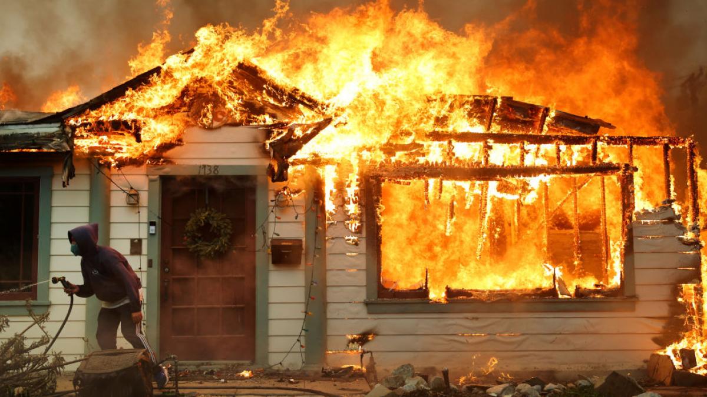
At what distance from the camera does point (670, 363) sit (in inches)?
301

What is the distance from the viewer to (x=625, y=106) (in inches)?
558

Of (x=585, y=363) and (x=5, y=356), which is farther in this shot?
(x=585, y=363)

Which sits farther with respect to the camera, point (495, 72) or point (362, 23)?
point (495, 72)

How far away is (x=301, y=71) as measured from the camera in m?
8.49

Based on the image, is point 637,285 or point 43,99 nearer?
point 637,285

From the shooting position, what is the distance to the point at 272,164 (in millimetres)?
7926

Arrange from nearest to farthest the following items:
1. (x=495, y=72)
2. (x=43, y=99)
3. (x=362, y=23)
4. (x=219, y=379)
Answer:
(x=219, y=379), (x=362, y=23), (x=495, y=72), (x=43, y=99)

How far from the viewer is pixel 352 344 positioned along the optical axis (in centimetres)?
799

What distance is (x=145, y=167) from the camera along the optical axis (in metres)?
8.20

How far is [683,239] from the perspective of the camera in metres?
8.23

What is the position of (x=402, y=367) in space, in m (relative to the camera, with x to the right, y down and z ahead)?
(0.63, 2.22, 7.57)

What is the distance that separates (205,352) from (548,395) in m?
4.62

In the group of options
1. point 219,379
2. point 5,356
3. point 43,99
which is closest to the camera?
point 5,356

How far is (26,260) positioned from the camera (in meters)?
8.17

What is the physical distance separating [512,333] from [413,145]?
117 inches

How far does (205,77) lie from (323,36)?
3.14 m

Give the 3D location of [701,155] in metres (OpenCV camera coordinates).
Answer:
(10.26, -1.27, 17.11)

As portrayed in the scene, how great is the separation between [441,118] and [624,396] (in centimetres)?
418

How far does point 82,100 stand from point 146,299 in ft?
42.3

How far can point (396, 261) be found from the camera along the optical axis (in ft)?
27.5

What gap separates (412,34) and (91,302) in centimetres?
683

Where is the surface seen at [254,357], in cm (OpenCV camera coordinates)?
(-140, 224, 817)
